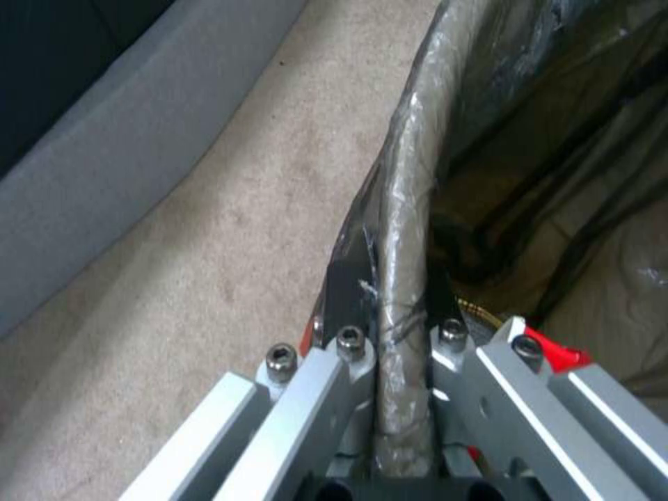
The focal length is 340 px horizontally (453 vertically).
Depth comparison of pixel 239,71 and pixel 176,323: the farther is pixel 239,71.
The distance between the lens and pixel 212,151 is 69.1 centimetres.
Seen from the camera, pixel 110,232 lies further off than pixel 145,431 by about 11.4 centimetres.
The camera is separated from pixel 138,293 by 59.3 centimetres.
As the crow flies, pixel 212,151 to pixel 176,323 is 27.7 centimetres.
